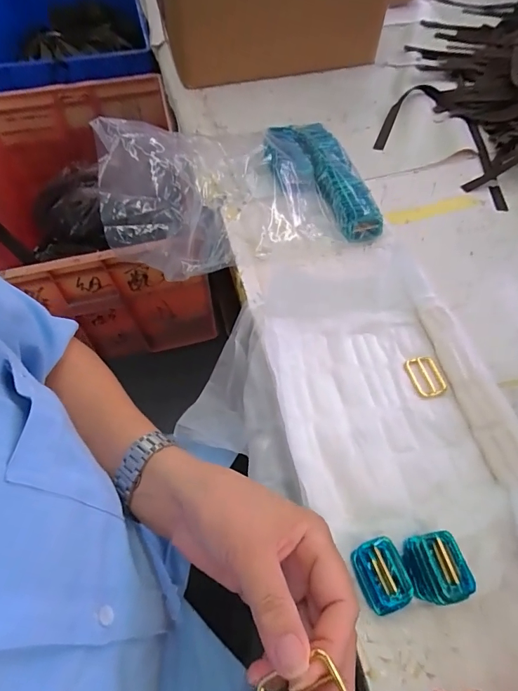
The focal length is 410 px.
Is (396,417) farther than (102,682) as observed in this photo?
Yes

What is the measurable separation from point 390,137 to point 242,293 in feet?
1.23

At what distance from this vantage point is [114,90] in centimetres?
143.0

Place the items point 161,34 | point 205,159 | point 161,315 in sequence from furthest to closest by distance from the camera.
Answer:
point 161,315
point 161,34
point 205,159

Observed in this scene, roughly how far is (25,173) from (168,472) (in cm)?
156.8

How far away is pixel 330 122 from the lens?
2.173 feet

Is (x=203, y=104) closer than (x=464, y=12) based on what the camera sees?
Yes

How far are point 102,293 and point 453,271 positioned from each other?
2.758 ft

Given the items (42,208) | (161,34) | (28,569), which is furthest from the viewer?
(42,208)

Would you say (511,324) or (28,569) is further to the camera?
(511,324)

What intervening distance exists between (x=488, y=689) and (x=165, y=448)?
287mm

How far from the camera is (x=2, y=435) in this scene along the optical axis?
0.689ft

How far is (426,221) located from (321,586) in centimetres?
47.1

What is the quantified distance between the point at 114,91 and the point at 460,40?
1125mm

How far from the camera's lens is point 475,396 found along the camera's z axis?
0.40 metres

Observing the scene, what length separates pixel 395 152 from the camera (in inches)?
24.59

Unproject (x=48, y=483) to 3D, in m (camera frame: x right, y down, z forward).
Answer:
(-0.114, 0.075, 0.220)

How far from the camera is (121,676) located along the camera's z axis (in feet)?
0.80

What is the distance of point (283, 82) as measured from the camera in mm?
745

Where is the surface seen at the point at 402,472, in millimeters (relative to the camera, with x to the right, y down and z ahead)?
(129, 115, 366)

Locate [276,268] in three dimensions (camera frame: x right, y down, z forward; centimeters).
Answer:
(2.1, -9.5, 50.0)

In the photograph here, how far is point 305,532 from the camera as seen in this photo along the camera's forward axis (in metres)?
0.26

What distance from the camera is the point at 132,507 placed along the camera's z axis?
29.6cm
